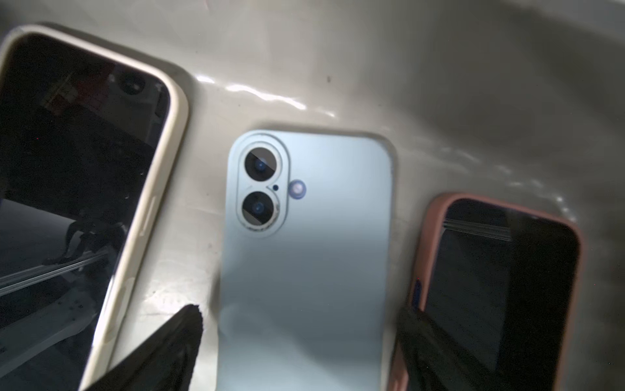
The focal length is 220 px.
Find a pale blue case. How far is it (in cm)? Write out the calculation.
Pixel: (304, 270)
Edges: (222, 259), (386, 269)
Apparent span = sqrt((386 - 222)^2 + (269 - 259)^2) = 164 px
Real span ≈ 7.4 cm
Distance from the camera = focal length * real span / apparent span = 220 * 7.4 / 164 = 9.9 cm
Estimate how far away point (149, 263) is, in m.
0.10
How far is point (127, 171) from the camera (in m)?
0.09
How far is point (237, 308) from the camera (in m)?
0.10
